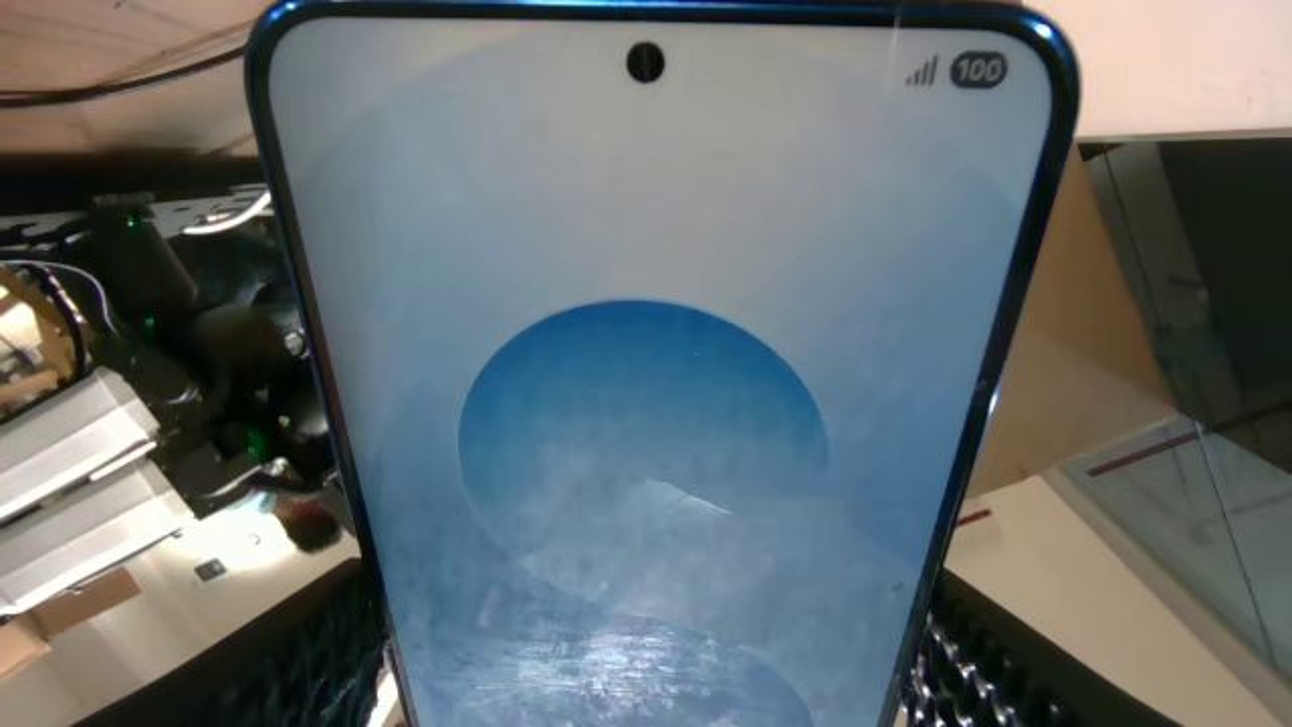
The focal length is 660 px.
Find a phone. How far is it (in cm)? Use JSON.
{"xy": [661, 219], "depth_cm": 7.0}
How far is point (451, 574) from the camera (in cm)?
9.1
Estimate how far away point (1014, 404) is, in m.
0.914
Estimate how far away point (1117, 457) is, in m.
2.218
